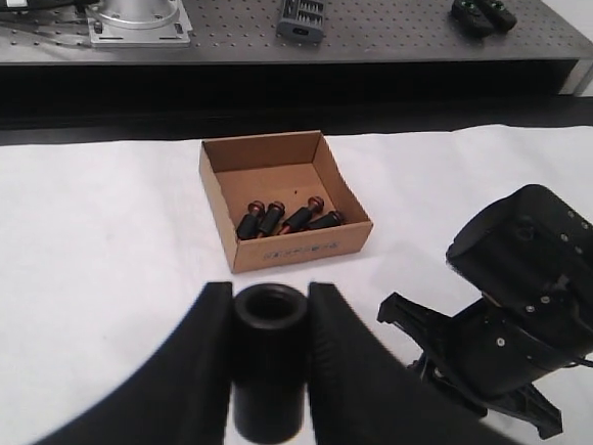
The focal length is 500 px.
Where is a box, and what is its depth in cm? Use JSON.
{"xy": [295, 251], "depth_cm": 51.6}
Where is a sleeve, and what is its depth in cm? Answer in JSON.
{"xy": [270, 369], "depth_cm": 10.5}
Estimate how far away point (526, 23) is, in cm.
97.0
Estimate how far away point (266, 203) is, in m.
0.58
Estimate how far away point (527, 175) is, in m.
0.72
